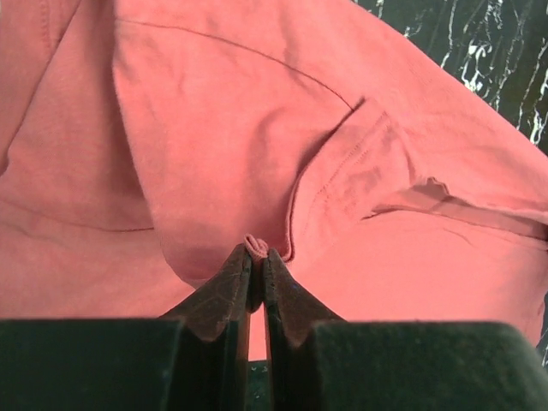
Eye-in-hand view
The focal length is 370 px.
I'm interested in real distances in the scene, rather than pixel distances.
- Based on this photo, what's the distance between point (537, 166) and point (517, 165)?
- The distance is about 0.024 meters.
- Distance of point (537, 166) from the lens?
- Its depth is about 0.344 meters.
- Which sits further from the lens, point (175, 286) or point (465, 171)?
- Point (465, 171) is the more distant one.
